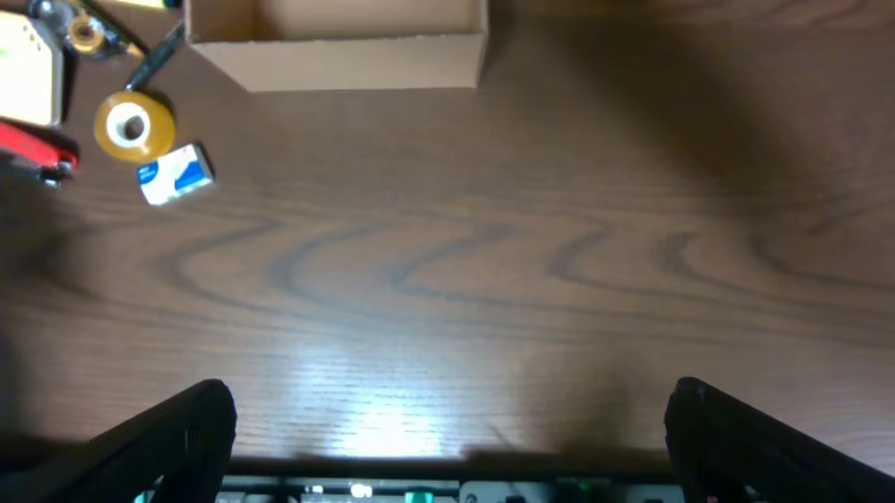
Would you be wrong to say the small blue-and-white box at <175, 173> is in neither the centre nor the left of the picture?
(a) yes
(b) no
a

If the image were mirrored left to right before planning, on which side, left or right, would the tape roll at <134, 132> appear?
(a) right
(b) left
a

